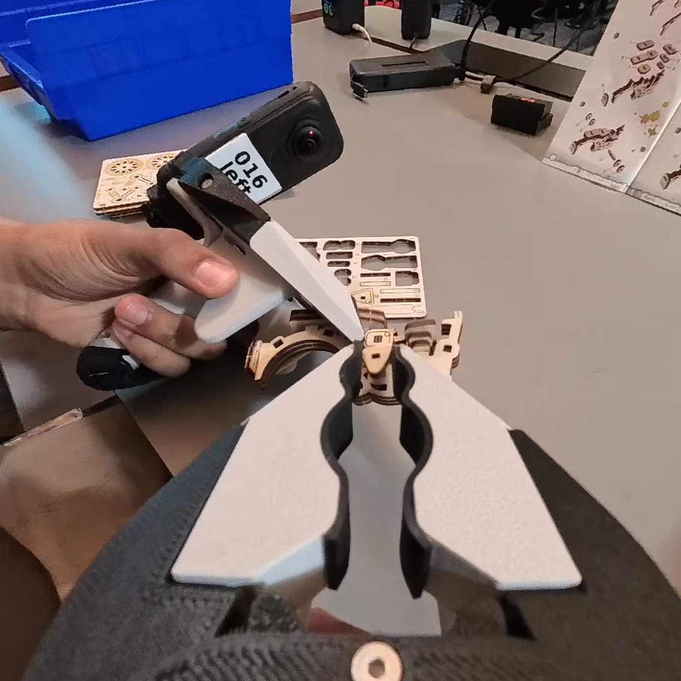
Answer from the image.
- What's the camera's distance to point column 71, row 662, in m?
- 0.053m
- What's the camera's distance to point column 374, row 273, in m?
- 0.311m
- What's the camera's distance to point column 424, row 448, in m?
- 0.094m
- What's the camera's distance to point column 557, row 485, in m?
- 0.073m
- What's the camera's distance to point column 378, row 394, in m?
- 0.153m
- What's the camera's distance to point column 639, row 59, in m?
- 0.351m
